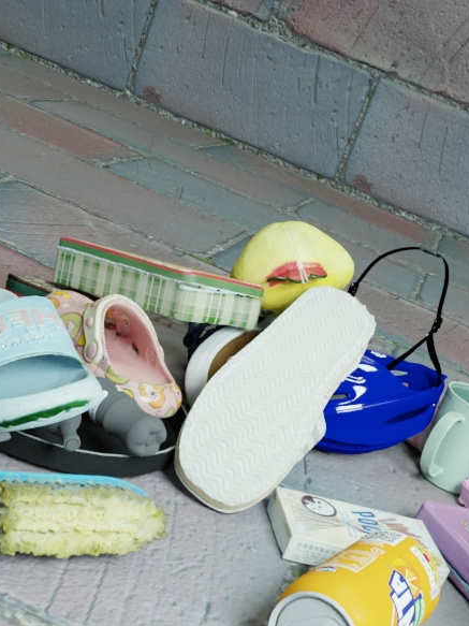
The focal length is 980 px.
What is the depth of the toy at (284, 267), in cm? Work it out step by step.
Opposite edges: (263, 311), (337, 241)
Physical size across the view ≈ 11.0 cm
Apparent size = √((337 − 263)² + (311 − 241)²) = 102 px
Distance = focal length × physical size ÷ apparent size = 980 × 11.0 ÷ 102 = 105.7 cm
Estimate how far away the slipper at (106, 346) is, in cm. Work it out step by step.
Opposite edges: (48, 294), (180, 407)
Physical size across the view ≈ 16.1 cm
Apparent size = √((180 − 48)² + (407 − 294)²) = 174 px
Distance = focal length × physical size ÷ apparent size = 980 × 16.1 ÷ 174 = 90.7 cm
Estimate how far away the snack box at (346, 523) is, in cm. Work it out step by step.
Opposite edges: (270, 521), (444, 561)
Physical size across the view ≈ 15.6 cm
Apparent size = √((444 − 270)² + (561 − 521)²) = 179 px
Distance = focal length × physical size ÷ apparent size = 980 × 15.6 ÷ 179 = 85.4 cm
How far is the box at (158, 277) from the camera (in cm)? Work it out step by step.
Opposite edges: (56, 260), (261, 312)
Physical size across the view ≈ 21.1 cm
Apparent size = √((261 − 56)² + (312 − 260)²) = 211 px
Distance = focal length × physical size ÷ apparent size = 980 × 21.1 ÷ 211 = 98.0 cm
